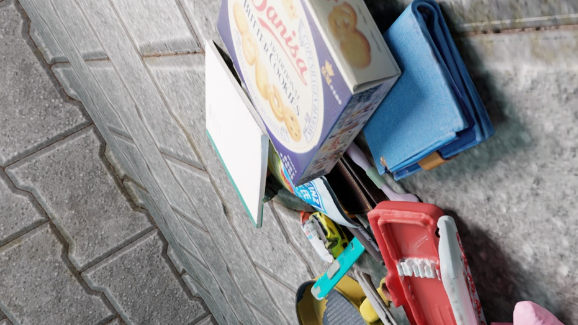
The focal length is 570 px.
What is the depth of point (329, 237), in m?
0.708
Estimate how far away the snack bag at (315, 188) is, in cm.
65.1
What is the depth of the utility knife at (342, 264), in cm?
70.9
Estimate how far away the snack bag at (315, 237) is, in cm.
79.7
